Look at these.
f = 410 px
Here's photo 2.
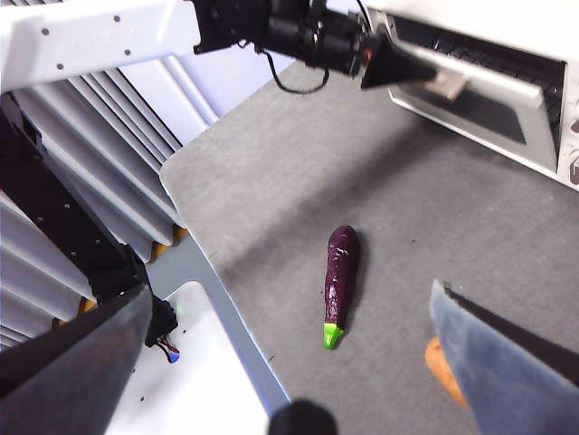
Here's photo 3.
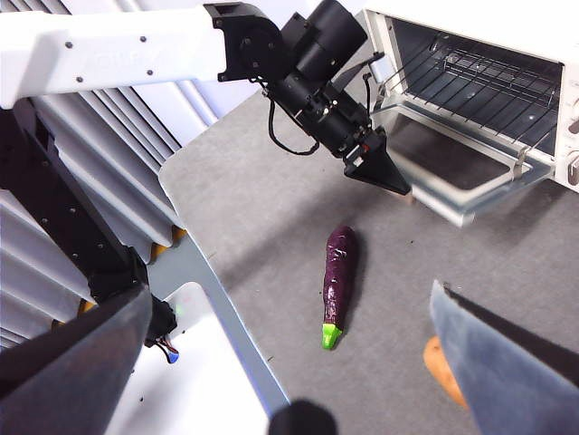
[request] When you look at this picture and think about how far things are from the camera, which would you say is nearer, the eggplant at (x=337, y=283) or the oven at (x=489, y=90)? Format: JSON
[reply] {"estimate": "eggplant"}
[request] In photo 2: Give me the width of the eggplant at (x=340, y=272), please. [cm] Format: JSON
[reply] {"estimate_cm": 4.2}
